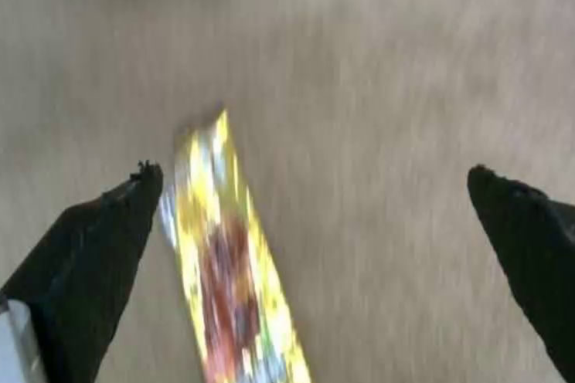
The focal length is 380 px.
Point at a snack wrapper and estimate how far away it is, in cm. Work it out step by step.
Position in the image: (256, 372)
Edge pixels: (184, 293), (273, 264)
Apparent size = sqrt((273 - 184)^2 + (293 - 264)^2) = 94 px
Actual size ≈ 7.2 cm
Distance from the camera = focal length * actual size / apparent size = 380 * 7.2 / 94 = 29.1 cm
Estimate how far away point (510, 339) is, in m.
0.33
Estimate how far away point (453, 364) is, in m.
0.32
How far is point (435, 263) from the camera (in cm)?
34.8
